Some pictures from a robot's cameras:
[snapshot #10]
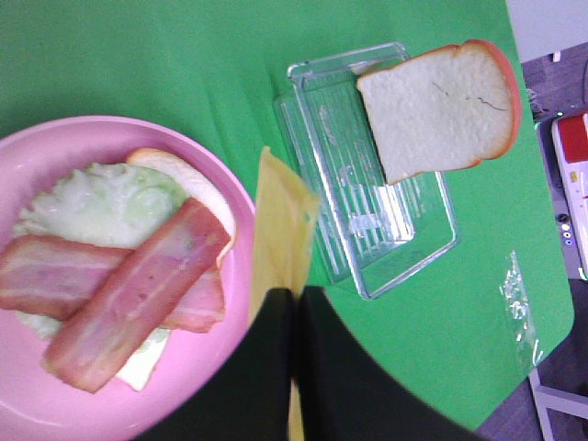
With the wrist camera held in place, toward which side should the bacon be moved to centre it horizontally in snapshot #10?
right
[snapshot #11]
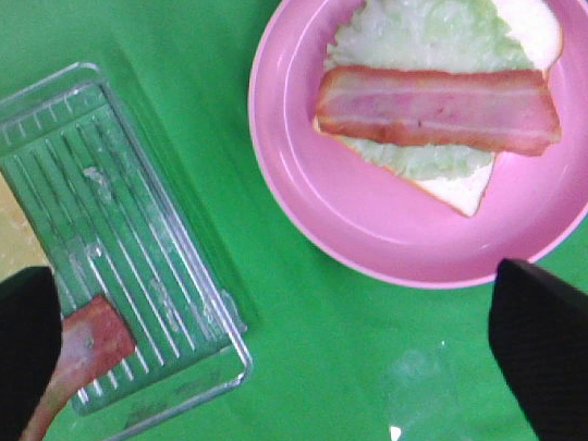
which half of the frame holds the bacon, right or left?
right
